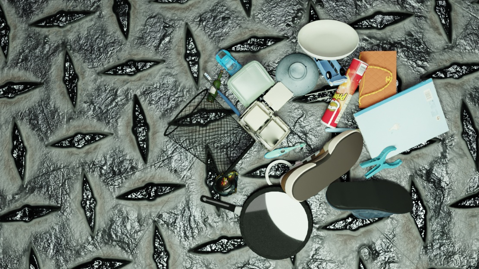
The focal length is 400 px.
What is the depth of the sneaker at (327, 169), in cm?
117.8
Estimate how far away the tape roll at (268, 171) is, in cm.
121.5
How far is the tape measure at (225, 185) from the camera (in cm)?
119.8
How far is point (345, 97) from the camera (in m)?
1.16
